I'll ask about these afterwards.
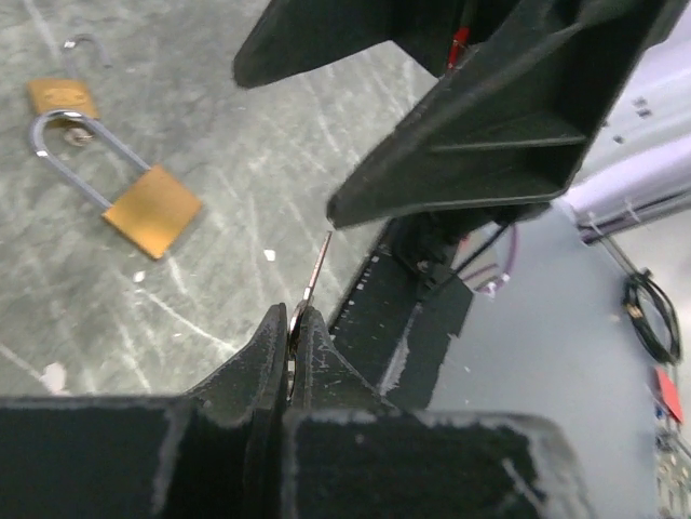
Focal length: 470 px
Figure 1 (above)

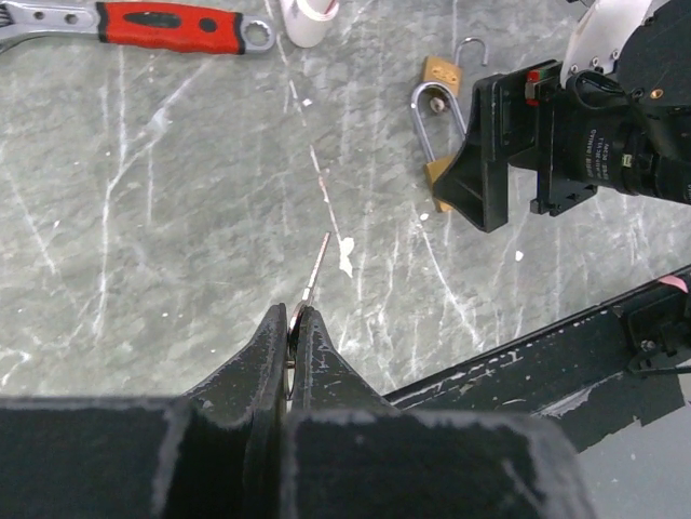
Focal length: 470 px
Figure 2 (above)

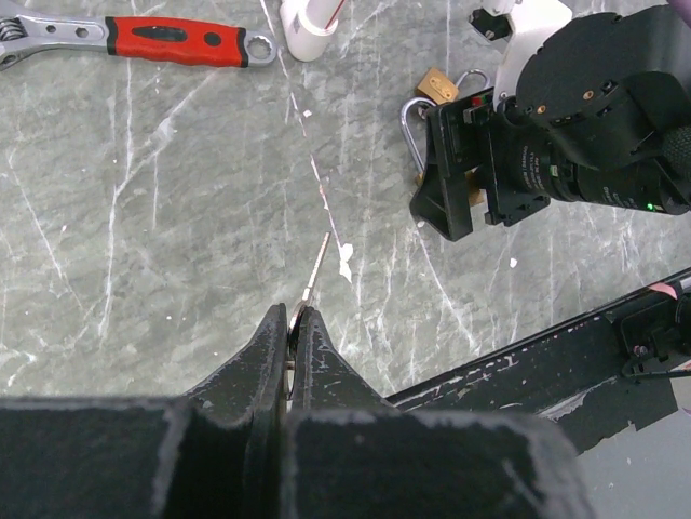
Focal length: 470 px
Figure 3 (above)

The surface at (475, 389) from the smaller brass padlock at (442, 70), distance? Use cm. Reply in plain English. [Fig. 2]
I get 29.0 centimeters.

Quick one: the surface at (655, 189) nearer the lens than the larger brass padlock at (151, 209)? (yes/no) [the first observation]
No

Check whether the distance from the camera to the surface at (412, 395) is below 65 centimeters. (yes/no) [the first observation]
Yes

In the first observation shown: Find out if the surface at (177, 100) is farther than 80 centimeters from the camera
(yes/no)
No

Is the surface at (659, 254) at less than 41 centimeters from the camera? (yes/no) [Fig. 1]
No

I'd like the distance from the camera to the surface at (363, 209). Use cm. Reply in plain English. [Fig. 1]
Around 14.4 centimeters.

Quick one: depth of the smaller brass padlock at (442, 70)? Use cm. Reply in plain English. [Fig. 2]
Around 43.2 centimeters.

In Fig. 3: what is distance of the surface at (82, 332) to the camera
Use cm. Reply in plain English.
Looks like 32.0 centimeters.

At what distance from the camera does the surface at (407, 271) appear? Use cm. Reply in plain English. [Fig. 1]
46.8 centimeters.

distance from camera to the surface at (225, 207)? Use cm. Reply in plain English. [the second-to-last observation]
Its depth is about 36.0 centimeters.

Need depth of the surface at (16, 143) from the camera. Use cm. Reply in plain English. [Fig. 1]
The camera is 28.6 centimeters from the surface at (16, 143).

